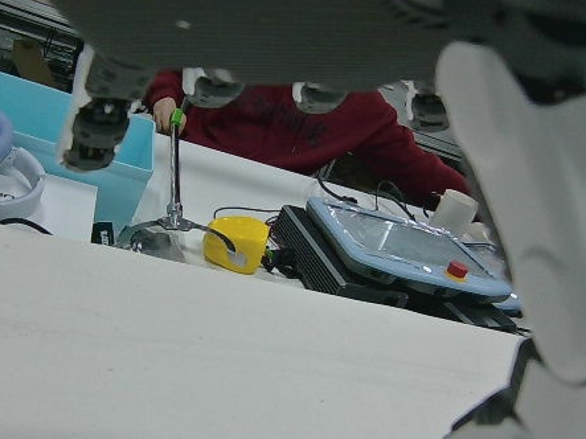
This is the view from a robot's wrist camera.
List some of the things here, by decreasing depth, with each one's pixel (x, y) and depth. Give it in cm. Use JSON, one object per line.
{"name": "white cup", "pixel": [455, 210], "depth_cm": 137.8}
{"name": "teach pendant tablet", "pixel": [382, 247], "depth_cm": 90.6}
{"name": "yellow plastic object", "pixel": [249, 236], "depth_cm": 86.2}

